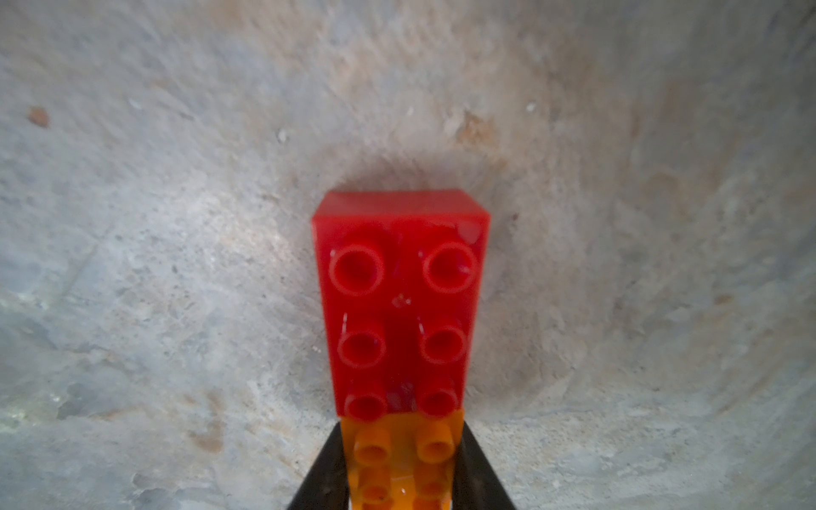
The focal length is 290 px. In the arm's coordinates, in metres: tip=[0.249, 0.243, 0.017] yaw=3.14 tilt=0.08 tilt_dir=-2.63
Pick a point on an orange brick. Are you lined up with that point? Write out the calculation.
Orange brick: at (403, 455)
Going straight down, the gripper lands at: (397, 433)
Error right in the image ≈ 0.001 m
Error up in the image ≈ 0.013 m (as if seen from straight overhead; perspective puts the point's pixel below the landing spot)
Image right, in the arm's axes = (cos(yaw), sin(yaw)) = (cos(3.14), sin(3.14)) = (-1.000, 0.002)
Image up, in the arm's axes = (-sin(yaw), cos(yaw)) = (-0.002, -1.000)
Move = error right * image right + error up * image up = 0.001 * (-1.000, 0.002) + 0.013 * (-0.002, -1.000) = (-0.001, -0.013) m
Goal = tip + move = (0.249, 0.243) + (-0.001, -0.013) = (0.248, 0.230) m
Length of the move = sqrt((-0.001)^2 + (-0.013)^2) = 0.013 m
Lined up (within 0.02 m)? 0.013 < 0.02, so yes
